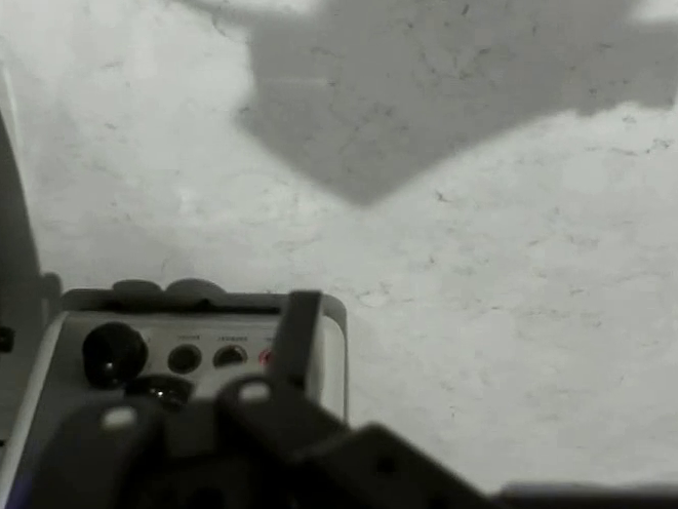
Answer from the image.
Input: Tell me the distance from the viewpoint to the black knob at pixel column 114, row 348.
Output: approx. 0.355 m
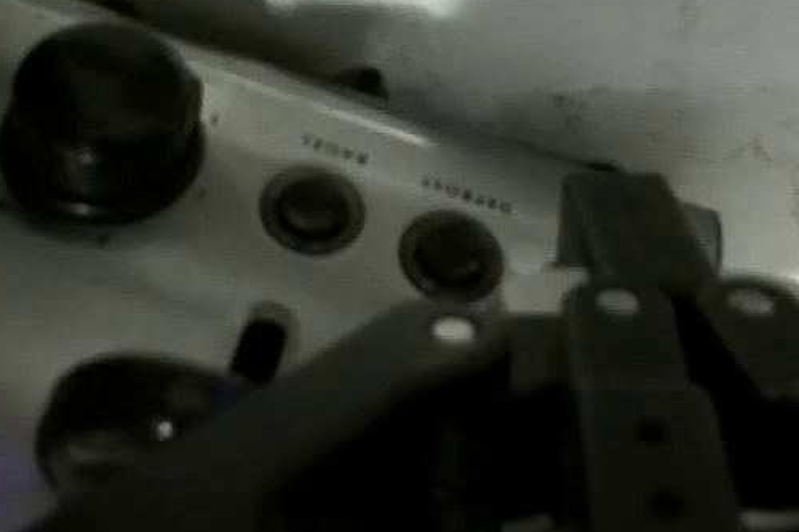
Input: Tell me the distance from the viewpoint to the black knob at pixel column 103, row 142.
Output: approx. 0.163 m
